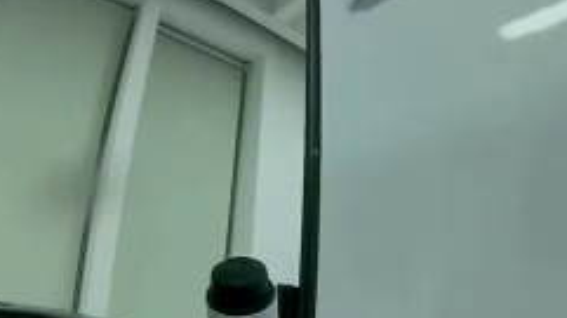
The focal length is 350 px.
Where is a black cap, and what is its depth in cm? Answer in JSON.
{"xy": [238, 290], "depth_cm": 8.3}
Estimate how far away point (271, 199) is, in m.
2.11
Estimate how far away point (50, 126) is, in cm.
148.8
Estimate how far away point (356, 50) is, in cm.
29.1
